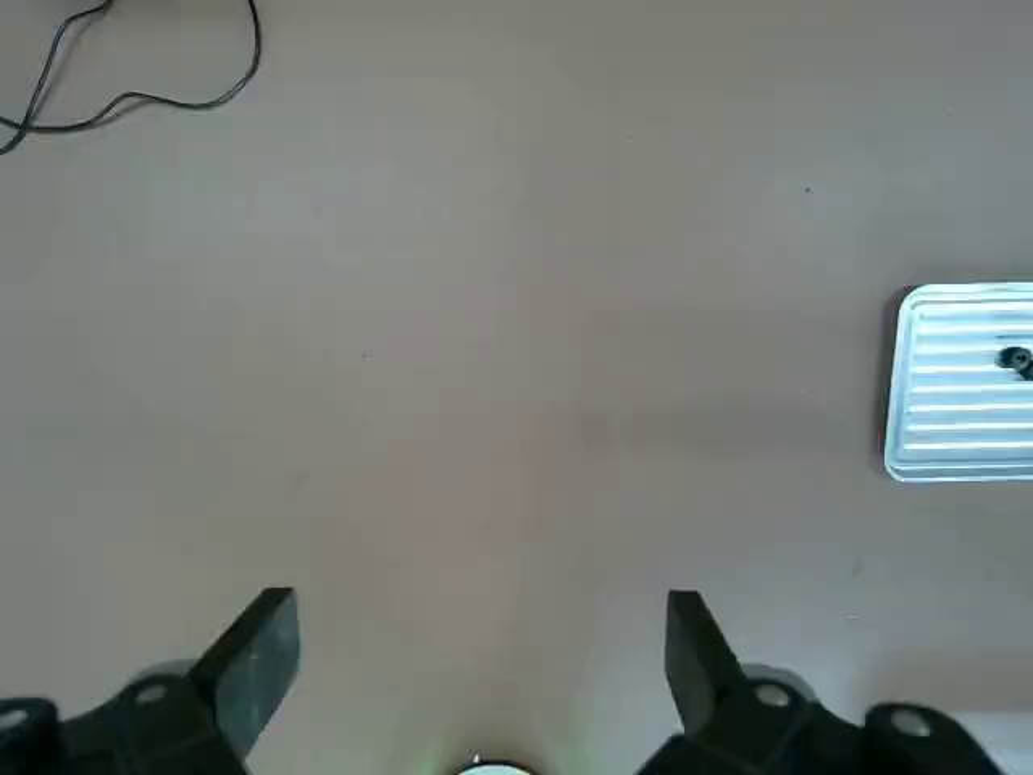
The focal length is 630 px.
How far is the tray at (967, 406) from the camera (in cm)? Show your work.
Actual span ≈ 20.0 cm
Opposite edges: (957, 284), (957, 481)
Span in pixels = 481 - 284 = 197 px
Distance = focal length * actual span / span in pixels = 630 * 20.0 / 197 = 64.0 cm
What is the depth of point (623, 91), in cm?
57.0
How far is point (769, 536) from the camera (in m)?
0.662
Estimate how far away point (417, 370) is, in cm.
62.8
